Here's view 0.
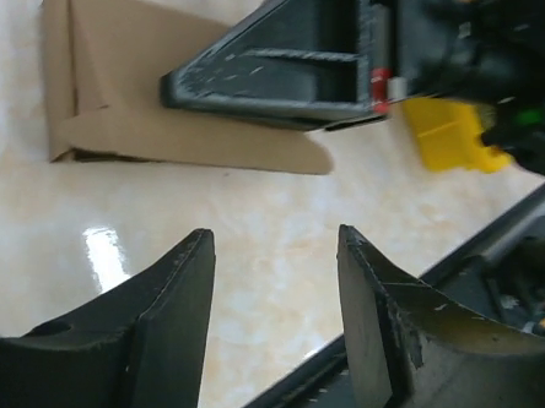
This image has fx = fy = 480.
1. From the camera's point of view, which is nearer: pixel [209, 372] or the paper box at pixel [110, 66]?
the paper box at pixel [110, 66]
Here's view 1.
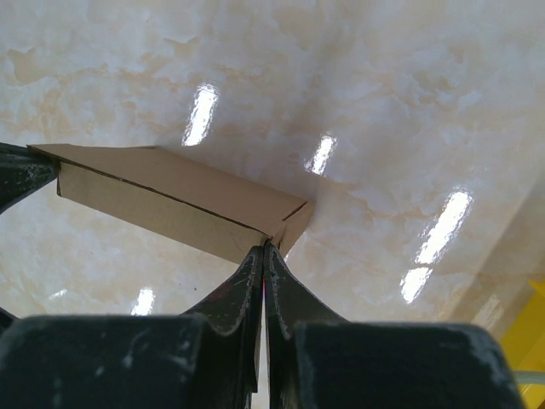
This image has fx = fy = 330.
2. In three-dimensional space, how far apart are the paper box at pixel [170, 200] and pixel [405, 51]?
164mm
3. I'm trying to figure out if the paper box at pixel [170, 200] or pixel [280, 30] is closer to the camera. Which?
the paper box at pixel [170, 200]
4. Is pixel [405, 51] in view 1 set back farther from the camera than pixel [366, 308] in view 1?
no
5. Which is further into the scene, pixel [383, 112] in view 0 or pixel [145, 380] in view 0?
pixel [383, 112] in view 0
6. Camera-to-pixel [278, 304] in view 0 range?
294mm
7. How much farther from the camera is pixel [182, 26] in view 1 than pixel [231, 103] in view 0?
43mm
